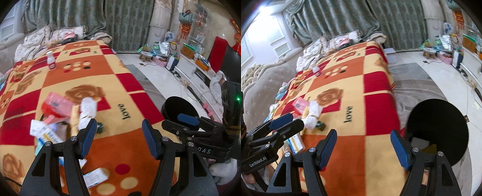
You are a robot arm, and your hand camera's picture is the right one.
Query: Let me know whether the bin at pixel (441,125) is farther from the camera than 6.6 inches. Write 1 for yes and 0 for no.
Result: 1
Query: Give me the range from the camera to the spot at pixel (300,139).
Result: 23.3 centimeters
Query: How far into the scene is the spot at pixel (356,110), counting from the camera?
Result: 26.5 centimeters
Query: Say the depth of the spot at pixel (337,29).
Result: 133.5 centimeters
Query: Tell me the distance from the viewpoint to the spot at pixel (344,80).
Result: 40.2 centimeters
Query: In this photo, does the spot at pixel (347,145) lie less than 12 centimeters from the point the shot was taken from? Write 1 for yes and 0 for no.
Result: 0
